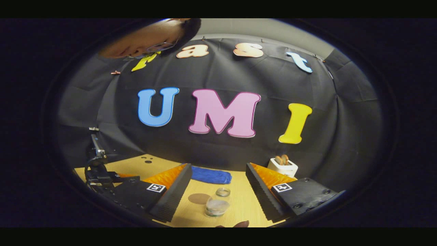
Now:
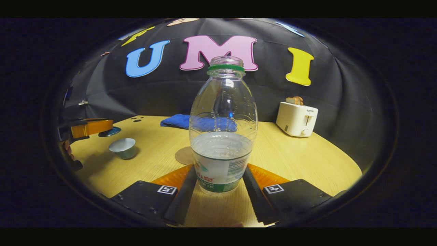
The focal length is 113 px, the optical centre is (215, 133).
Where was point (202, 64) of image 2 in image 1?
[208, 129]
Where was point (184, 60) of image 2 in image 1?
[192, 122]
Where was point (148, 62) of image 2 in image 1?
[159, 112]
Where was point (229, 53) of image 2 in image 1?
[232, 118]
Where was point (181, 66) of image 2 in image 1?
[190, 128]
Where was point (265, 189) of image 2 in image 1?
on the gripper
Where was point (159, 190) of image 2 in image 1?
on the gripper
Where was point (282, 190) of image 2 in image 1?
on the gripper
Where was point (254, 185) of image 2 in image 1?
on the gripper
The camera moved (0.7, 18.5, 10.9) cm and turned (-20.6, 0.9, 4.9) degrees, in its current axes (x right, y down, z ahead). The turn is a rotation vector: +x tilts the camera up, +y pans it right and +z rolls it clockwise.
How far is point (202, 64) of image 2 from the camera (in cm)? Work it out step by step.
In image 1: (208, 129)
Lens distortion: too large to triangulate
Estimated depth ≈ 54.6 cm
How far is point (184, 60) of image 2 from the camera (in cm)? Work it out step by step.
In image 1: (192, 122)
Lens distortion: too large to triangulate
Estimated depth ≈ 53.4 cm
